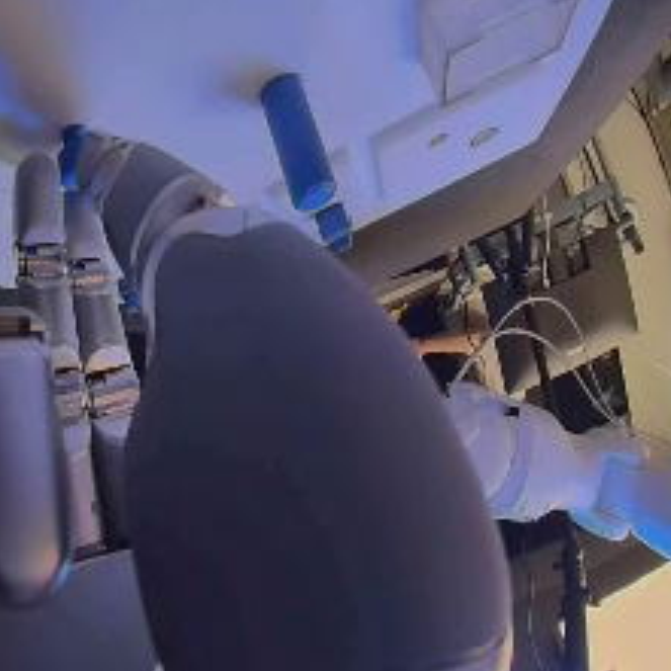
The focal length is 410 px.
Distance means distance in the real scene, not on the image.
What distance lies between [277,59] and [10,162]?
0.342 ft

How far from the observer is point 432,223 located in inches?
19.93

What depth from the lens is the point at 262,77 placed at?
0.142m

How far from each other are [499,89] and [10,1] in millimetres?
240

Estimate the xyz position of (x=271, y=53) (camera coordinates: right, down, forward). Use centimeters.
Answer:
(-1.8, -8.1, 13.3)

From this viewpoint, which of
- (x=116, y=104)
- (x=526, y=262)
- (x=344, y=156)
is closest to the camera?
(x=116, y=104)

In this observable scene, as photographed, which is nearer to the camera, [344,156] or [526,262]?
[344,156]

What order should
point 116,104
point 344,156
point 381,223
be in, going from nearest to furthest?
point 116,104 → point 344,156 → point 381,223

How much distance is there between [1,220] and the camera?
138 millimetres

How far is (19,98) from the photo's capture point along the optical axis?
0.288 feet

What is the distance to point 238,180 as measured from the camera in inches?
8.15

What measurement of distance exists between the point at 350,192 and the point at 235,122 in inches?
5.16

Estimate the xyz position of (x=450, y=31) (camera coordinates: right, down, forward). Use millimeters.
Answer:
(51, -90, 145)

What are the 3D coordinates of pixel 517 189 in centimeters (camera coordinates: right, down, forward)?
(26.1, -15.1, 55.1)

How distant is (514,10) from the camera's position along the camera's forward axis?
0.142 meters

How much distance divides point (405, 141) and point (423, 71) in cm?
4.6

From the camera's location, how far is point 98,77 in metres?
0.101

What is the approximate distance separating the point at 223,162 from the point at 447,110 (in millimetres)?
130

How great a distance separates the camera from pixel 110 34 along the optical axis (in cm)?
9.1

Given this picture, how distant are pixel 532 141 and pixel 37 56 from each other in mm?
411

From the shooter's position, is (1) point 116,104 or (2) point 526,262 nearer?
(1) point 116,104

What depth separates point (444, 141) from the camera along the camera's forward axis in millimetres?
261
